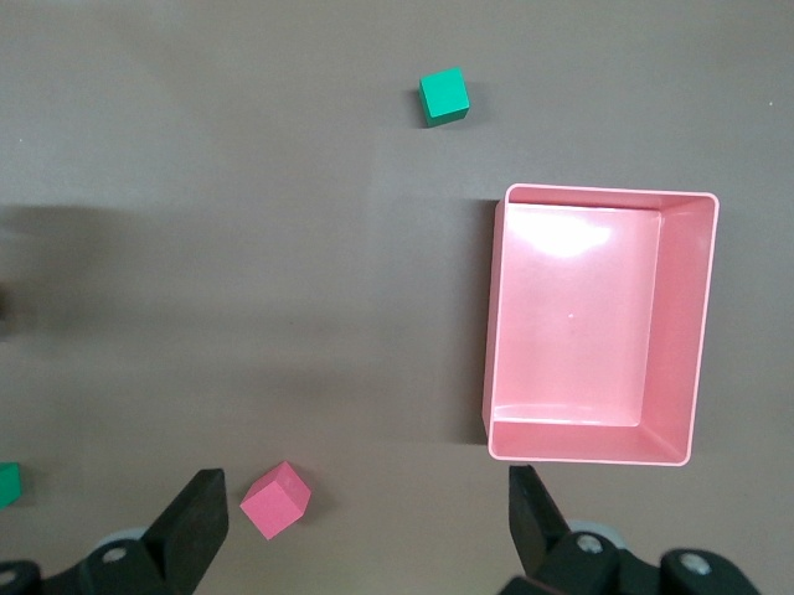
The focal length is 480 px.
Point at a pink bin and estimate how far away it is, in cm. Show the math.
Location: (689, 330)
Endpoints: (590, 462), (607, 188)
Size in pixels = √((607 - 590)² + (462 - 188)²) = 275 px
Real size ≈ 32.4 cm
Distance from the camera = focal length · real size / size in pixels = 480 · 32.4 / 275 = 56.6 cm
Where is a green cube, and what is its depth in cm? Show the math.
Location: (443, 97)
Endpoints: (421, 103), (467, 91)
Size in pixels = √((467 - 421)² + (103 - 91)²) = 48 px
Real size ≈ 5.6 cm
Distance from the camera = focal length · real size / size in pixels = 480 · 5.6 / 48 = 56.0 cm
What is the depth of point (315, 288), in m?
0.642
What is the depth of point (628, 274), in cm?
64.0
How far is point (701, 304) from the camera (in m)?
0.555
